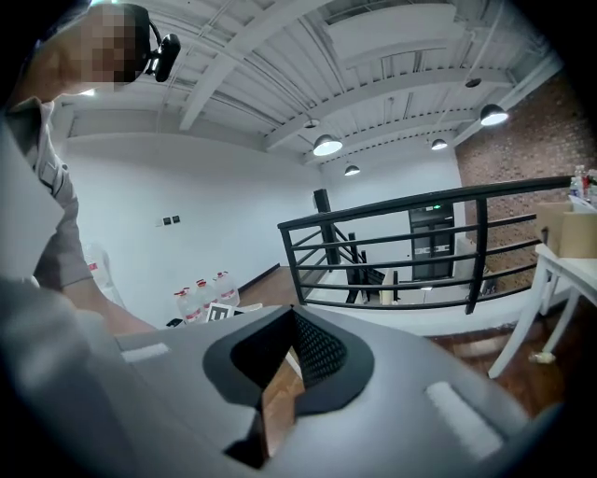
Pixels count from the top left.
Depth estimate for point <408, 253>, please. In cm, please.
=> Approximately 466 centimetres
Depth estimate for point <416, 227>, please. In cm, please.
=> Approximately 464 centimetres
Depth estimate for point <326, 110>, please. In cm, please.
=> Approximately 206 centimetres
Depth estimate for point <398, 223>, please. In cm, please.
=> Approximately 465 centimetres
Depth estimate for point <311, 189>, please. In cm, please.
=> Approximately 470 centimetres
